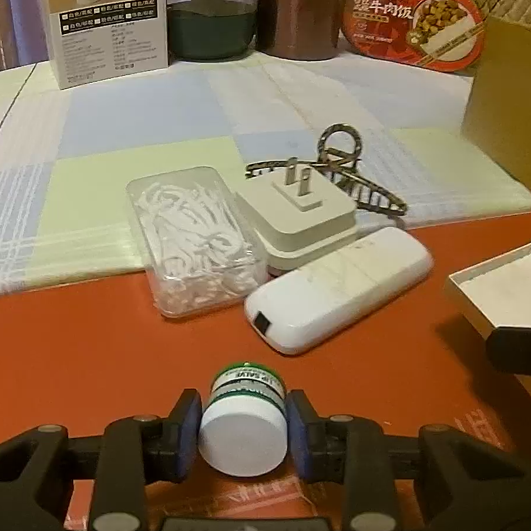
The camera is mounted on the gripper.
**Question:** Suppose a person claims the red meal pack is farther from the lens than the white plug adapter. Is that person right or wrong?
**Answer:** Right.

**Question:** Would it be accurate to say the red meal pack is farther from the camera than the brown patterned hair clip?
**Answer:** Yes.

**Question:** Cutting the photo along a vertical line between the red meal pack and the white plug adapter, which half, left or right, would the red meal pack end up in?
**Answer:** Right.

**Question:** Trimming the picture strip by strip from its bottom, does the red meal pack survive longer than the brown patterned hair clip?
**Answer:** Yes.

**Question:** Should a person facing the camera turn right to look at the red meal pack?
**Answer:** No.

